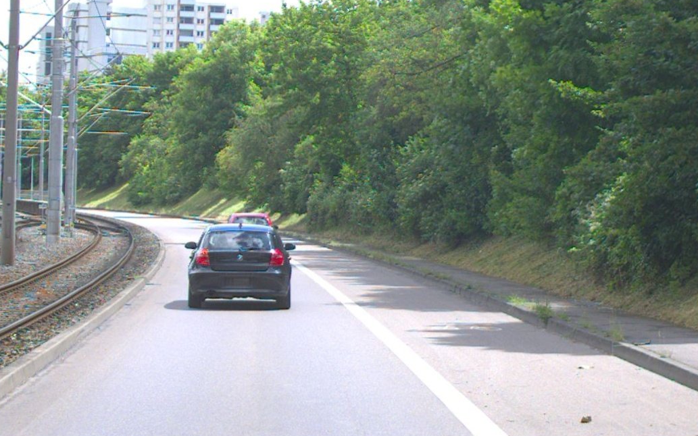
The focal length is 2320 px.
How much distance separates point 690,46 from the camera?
3190 centimetres

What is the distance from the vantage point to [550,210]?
5231 centimetres

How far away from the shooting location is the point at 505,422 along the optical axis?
18357mm

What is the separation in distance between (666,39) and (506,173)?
30488 millimetres

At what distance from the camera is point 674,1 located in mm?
33770

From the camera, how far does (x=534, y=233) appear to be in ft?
173

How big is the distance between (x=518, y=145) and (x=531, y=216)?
6.94 meters

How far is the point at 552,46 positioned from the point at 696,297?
1104cm

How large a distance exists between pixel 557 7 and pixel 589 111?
87.0 inches

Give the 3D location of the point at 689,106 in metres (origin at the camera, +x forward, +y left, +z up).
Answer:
(31.94, -4.68, 1.52)

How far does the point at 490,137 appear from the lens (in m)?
60.5

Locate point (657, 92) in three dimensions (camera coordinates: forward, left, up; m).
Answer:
(33.90, -4.51, 1.82)

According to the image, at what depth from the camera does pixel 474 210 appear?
65.8 metres

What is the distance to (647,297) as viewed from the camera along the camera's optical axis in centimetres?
3755

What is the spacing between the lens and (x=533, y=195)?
5683 cm

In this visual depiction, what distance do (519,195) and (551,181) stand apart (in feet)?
21.9

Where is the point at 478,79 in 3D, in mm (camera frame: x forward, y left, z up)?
(69351, -3854, 4118)

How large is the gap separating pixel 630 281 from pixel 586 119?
574 centimetres
